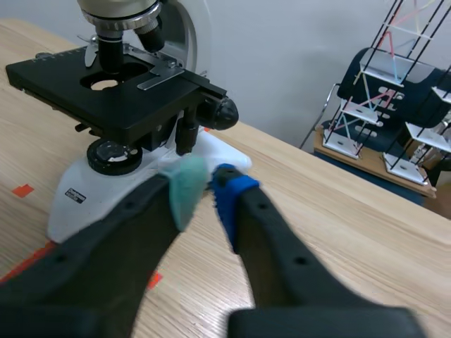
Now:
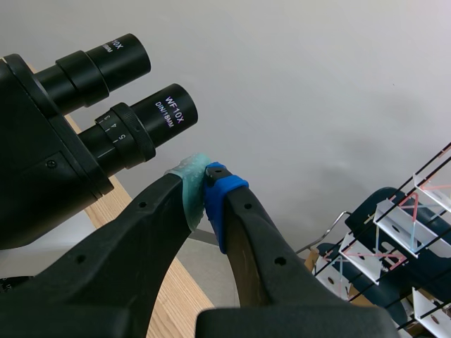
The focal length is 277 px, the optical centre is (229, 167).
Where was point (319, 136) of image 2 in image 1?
[293, 25]
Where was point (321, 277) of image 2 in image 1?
[331, 142]
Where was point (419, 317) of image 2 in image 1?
[416, 136]
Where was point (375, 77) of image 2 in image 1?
out of view
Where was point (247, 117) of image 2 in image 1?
[226, 27]
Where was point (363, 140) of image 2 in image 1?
[331, 15]
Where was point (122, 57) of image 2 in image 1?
out of view
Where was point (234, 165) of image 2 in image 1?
[227, 80]
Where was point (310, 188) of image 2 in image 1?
[298, 79]
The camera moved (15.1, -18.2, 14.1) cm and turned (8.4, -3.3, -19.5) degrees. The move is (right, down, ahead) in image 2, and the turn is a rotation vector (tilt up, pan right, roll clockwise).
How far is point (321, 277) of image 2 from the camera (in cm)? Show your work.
Same point in image 1: (331, 142)
Lens distortion: small
Without the rotation = (331, 142) rotated by (-8.4, 3.3, 19.5) degrees = (346, 221)
Parallax in y = 221 - 277 = -56 px
Pixels from centre = 221 - 167 = 54 px
Depth = (focal length * move down - pixels from centre * move ahead) / parallax = (277 * (-18.2) - 54 * 14.1) / (-56) = (-5041.4 - 761.4) / (-56) = -5802.8 / (-56) = 103.6 cm
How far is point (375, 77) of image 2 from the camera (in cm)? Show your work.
Same point in image 1: out of view, so can't triangulate
Estimated depth: about 93.8 cm
